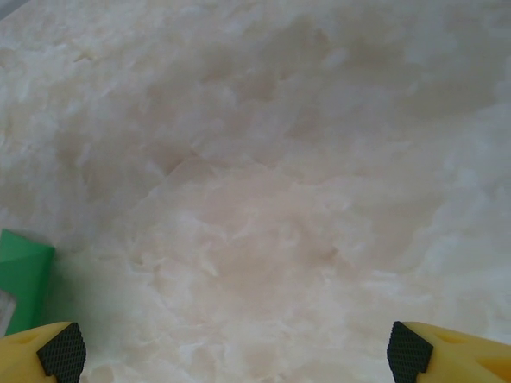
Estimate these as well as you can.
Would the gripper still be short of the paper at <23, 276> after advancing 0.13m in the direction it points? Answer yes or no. Yes.
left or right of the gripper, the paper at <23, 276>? Easy: left.
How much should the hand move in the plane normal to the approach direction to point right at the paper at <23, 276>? Move the gripper 0.198m to the left and 0.120m down.
